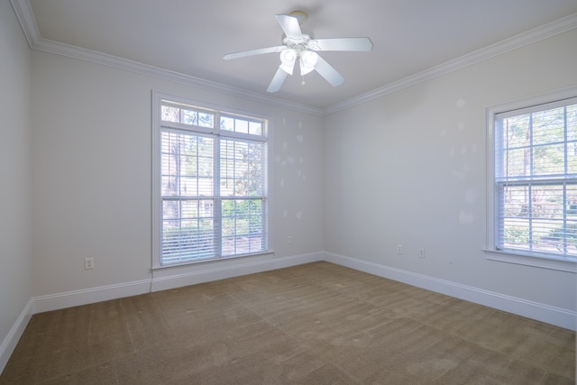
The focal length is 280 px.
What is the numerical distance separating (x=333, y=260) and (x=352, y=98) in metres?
2.66

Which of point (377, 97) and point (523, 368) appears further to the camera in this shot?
point (377, 97)

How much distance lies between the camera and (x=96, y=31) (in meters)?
2.62

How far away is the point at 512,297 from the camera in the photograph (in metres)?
2.77

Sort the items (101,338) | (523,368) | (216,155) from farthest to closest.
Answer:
(216,155)
(101,338)
(523,368)

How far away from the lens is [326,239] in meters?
5.00

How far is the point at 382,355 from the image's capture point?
2.06m

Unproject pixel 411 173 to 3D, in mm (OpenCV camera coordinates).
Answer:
(1608, -247, 3689)

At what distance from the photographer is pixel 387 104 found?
398 centimetres

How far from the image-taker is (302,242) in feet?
15.8

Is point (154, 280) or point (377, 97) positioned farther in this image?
point (377, 97)

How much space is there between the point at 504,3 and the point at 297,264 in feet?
13.0

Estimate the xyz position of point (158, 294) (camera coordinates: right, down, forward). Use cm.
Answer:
(-152, 119, 329)

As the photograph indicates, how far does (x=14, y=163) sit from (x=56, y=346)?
4.82 feet

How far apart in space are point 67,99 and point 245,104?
2095 millimetres

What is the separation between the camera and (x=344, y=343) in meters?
2.21

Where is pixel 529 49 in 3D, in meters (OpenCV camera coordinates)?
(2.29, -1.36, 2.68)

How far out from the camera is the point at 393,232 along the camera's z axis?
12.8 ft

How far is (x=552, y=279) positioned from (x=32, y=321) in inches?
186

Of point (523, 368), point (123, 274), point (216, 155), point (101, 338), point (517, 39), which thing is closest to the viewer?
point (523, 368)

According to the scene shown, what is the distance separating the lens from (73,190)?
2934 millimetres

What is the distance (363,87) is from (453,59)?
3.73 ft

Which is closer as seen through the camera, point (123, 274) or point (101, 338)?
point (101, 338)
